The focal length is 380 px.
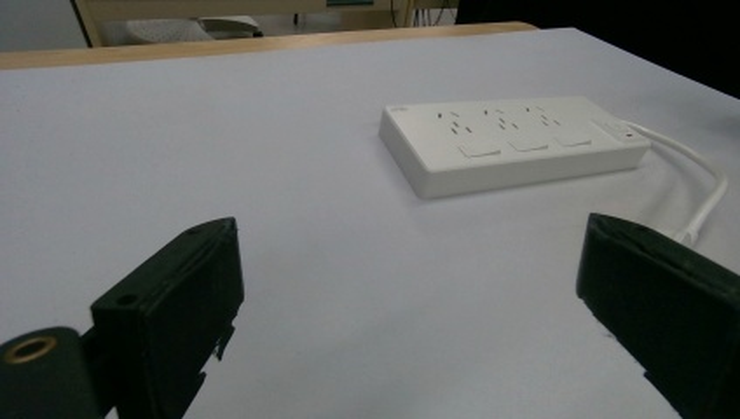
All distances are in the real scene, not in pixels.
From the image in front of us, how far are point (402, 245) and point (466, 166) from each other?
0.074 m

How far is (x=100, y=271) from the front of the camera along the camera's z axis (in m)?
0.188

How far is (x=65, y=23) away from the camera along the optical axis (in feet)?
3.574

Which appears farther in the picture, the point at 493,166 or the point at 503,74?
the point at 503,74

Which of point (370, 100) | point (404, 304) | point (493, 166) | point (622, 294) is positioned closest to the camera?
point (622, 294)

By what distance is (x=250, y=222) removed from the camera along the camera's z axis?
22.5cm

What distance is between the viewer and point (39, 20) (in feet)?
3.453

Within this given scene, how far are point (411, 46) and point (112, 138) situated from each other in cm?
35.6

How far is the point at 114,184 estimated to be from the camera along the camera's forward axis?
0.234 meters

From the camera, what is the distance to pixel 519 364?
18.0 centimetres

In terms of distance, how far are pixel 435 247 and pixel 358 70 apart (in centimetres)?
24.8

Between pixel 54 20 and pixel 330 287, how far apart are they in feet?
4.480

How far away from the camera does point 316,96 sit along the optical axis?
34.9 cm

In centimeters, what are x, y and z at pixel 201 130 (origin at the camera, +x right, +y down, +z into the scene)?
(-12.8, -6.0, 28.9)

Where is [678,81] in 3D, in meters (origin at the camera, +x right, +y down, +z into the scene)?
(0.425, -0.175, 0.514)

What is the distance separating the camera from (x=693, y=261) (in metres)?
0.068

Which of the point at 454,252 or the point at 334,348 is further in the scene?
the point at 454,252
